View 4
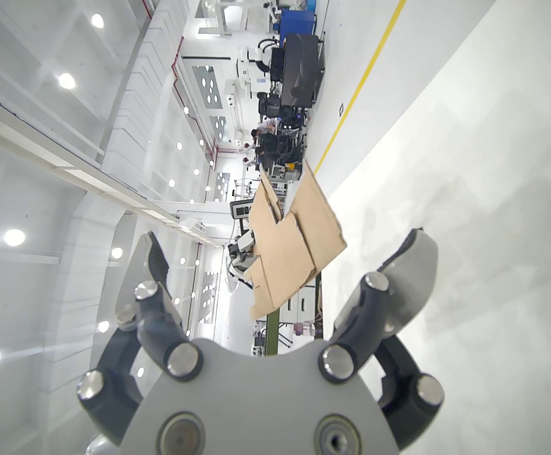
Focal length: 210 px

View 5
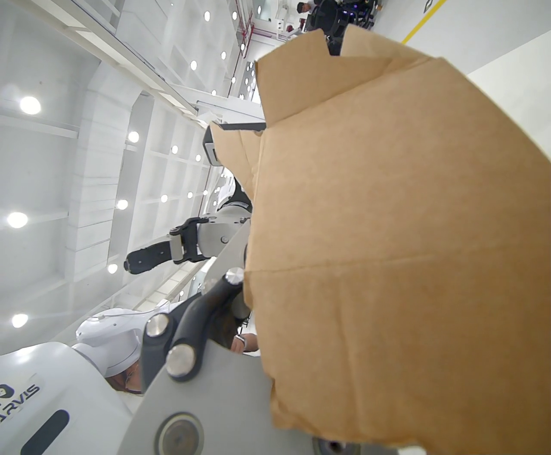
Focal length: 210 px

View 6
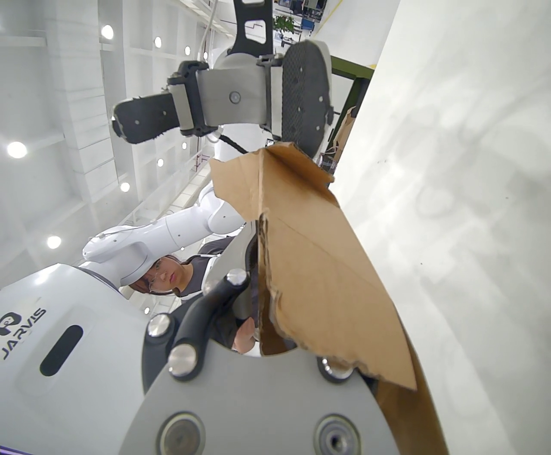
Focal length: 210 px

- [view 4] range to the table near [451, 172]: 0.24 m
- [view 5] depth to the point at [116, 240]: 4.75 m
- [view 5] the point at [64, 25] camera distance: 2.56 m
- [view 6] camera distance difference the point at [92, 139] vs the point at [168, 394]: 3.81 m
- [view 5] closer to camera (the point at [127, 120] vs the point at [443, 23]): the point at [443, 23]
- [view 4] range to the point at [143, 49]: 4.70 m
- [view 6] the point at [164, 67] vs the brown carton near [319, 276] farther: the point at [164, 67]
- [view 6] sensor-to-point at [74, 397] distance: 0.24 m
